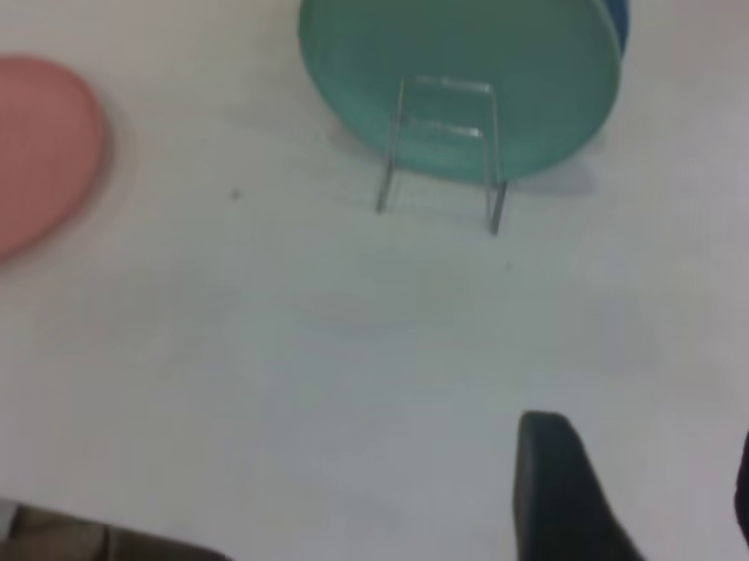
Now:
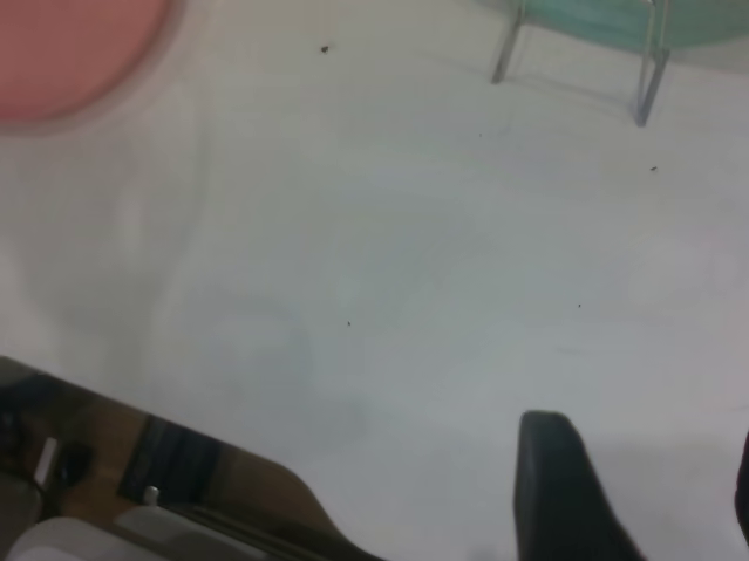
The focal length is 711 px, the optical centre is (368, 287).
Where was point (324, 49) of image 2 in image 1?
[235, 196]
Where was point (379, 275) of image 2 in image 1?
[296, 370]
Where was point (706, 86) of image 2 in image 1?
[537, 206]
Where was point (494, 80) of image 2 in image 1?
[377, 209]
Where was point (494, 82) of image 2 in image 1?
[377, 212]
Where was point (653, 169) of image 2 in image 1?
[507, 268]
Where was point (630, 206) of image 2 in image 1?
[494, 297]
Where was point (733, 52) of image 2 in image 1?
[553, 181]
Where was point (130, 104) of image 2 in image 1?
[63, 249]
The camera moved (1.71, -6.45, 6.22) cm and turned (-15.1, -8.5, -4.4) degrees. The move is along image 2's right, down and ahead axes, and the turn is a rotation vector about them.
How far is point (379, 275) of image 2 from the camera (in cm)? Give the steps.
Same point in image 1: (296, 370)
Lens distortion: small
With the camera's turn undone = (296, 370) rotated by (15.1, 8.5, 4.4) degrees = (403, 180)
Parallax in y = 180 − 275 = -95 px
Pixels from centre = 180 − 287 = -107 px
Depth = (focal length × move down − pixels from centre × move ahead) / parallax = (711 × (-6.45) − (-107) × 6.22) / (-95) = (-4585.95 − (-665.54)) / (-95) = -3920.41 / (-95) = 41.3 cm
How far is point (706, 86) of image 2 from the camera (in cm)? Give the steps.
Same point in image 1: (537, 206)
Lens distortion: small
With the camera's turn undone = (537, 206) rotated by (15.1, 8.5, 4.4) degrees = (684, 15)
Parallax in y = 15 − 86 = -71 px
Pixels from centre = 15 − 287 = -272 px
Depth = (focal length × move down − pixels from centre × move ahead) / parallax = (711 × (-6.45) − (-272) × 6.22) / (-71) = (-4585.95 − (-1691.84)) / (-71) = -2894.11 / (-71) = 40.8 cm
